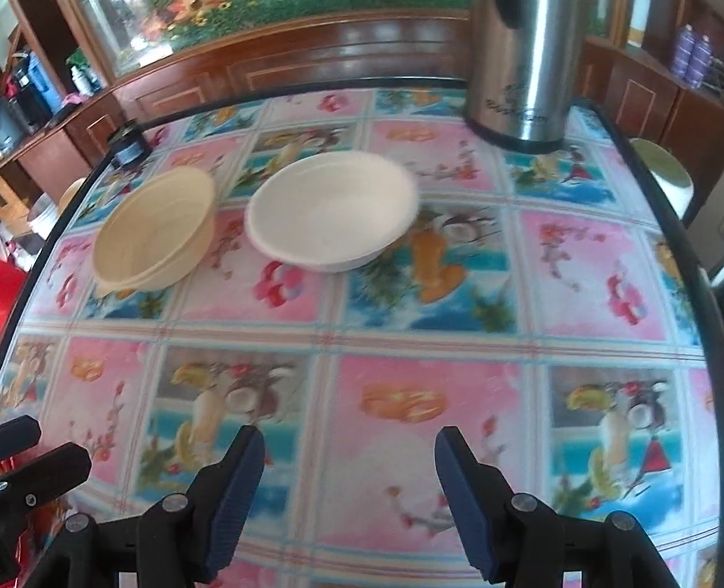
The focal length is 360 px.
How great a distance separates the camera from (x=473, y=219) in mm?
298

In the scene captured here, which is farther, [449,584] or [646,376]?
[646,376]

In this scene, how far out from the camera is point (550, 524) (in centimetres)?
6.0

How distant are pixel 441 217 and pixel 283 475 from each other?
23.8 cm

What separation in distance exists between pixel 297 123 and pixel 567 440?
44.0cm

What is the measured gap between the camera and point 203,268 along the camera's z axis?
0.301 meters

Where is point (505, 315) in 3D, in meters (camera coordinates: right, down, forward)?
(0.104, 0.013, 0.245)

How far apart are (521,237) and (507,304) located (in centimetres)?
7.1

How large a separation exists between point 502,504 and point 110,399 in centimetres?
30.2

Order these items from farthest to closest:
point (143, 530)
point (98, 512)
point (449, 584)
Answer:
1. point (98, 512)
2. point (449, 584)
3. point (143, 530)

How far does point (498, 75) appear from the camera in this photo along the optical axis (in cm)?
29.7

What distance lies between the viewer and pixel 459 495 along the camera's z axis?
0.084 m

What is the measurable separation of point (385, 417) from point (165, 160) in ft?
1.482

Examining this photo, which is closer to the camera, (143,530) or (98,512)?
(143,530)

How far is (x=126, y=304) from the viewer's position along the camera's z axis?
293 millimetres

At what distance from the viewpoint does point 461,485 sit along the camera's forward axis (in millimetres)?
83

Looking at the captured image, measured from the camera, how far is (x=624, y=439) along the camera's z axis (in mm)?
183

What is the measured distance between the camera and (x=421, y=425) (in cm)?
20.9

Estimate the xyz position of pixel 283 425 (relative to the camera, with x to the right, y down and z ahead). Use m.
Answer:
(-0.051, 0.085, 0.217)

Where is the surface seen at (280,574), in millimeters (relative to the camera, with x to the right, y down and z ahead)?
(-49, 168, 164)

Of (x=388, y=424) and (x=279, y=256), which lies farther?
(x=279, y=256)

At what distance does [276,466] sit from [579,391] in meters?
0.209

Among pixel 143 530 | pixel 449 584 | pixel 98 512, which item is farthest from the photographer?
pixel 98 512
